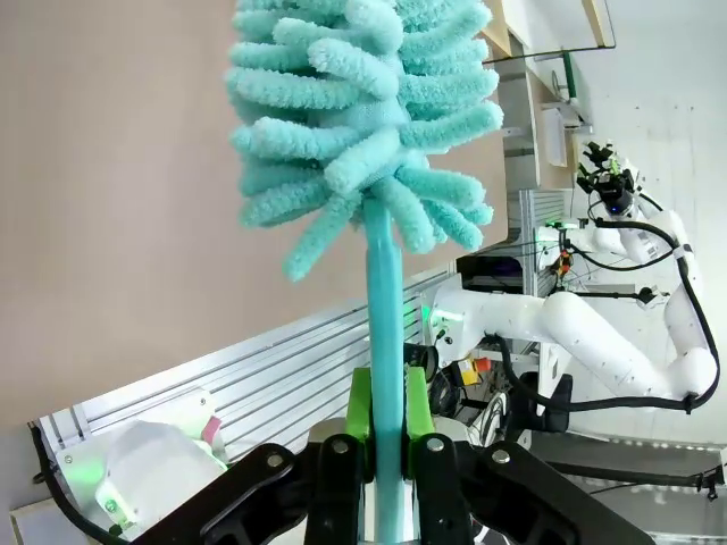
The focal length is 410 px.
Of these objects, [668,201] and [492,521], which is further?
[668,201]

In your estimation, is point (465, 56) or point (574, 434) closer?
point (465, 56)

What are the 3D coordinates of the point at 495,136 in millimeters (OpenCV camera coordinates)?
(356, -383, 1031)

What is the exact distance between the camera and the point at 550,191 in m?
2.060

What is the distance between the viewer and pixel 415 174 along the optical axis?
0.106 meters

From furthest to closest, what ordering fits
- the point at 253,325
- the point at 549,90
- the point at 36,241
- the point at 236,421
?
the point at 549,90, the point at 236,421, the point at 253,325, the point at 36,241

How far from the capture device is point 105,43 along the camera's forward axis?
27.5 centimetres

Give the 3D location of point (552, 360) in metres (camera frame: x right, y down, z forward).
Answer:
(1.123, 0.487, 2.251)

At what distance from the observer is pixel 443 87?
0.334ft

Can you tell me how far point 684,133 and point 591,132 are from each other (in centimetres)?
110.6

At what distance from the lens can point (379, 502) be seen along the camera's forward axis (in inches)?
4.55

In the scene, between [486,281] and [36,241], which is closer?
[36,241]

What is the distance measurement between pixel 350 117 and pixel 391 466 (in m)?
0.099

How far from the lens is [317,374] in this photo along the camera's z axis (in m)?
0.733

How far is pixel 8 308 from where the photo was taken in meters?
0.234

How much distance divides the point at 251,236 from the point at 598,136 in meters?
3.809

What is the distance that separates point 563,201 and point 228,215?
2695mm

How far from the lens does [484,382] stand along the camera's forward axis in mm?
1205

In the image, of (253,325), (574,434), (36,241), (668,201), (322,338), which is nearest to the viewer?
(36,241)

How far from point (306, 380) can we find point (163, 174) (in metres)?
0.469

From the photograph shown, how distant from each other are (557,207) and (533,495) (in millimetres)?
2669

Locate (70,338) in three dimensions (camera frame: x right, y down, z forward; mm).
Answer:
(-243, 50, 280)

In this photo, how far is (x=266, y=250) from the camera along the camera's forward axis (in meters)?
0.450
